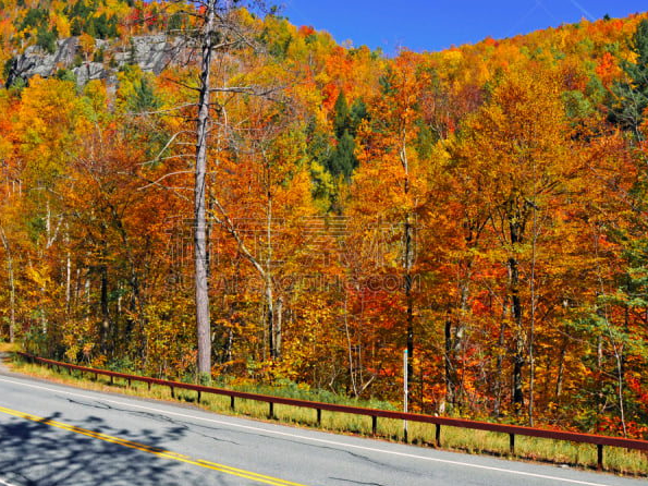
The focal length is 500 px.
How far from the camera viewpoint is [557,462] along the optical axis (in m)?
9.88

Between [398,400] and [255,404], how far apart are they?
11.8m

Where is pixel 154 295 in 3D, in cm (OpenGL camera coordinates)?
(-882, -273, -2526)

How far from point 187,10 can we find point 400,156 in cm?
999

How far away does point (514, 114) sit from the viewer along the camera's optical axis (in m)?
19.0

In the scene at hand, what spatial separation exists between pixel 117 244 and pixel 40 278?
22.5ft

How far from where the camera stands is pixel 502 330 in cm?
1990

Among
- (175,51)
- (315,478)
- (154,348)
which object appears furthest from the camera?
(154,348)

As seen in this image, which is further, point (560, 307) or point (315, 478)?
point (560, 307)

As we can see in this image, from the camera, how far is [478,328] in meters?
19.3

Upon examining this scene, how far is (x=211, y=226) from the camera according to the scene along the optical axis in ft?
76.1

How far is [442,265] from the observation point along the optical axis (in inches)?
785

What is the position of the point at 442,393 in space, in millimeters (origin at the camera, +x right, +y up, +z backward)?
(5499, -7045, -23523)

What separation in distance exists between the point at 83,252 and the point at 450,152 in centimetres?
1800

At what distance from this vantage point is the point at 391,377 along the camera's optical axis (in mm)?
25692

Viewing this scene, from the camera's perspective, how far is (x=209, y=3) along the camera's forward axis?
15.5 meters

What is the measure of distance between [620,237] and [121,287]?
1076 inches

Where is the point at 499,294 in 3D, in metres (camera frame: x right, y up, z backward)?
(7.03, -2.10, -20.58)

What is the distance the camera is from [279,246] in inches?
910

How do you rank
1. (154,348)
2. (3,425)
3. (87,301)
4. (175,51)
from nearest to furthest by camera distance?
(3,425) → (175,51) → (154,348) → (87,301)

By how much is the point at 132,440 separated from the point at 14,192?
44.1 meters

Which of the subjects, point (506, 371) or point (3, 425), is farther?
point (506, 371)

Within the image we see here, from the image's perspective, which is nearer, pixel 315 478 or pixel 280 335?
pixel 315 478
